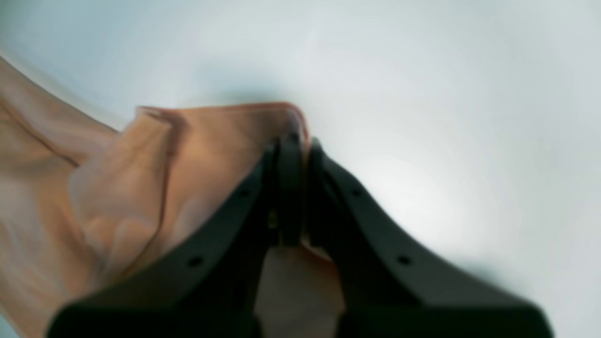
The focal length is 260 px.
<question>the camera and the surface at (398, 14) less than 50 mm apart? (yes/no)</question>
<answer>no</answer>
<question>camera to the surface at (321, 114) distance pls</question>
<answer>114 mm</answer>
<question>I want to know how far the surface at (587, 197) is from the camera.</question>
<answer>97 mm</answer>
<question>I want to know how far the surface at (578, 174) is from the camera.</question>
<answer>97 mm</answer>
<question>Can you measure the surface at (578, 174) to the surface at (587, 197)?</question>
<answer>10 mm</answer>
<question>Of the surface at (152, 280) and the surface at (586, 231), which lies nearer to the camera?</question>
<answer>the surface at (152, 280)</answer>
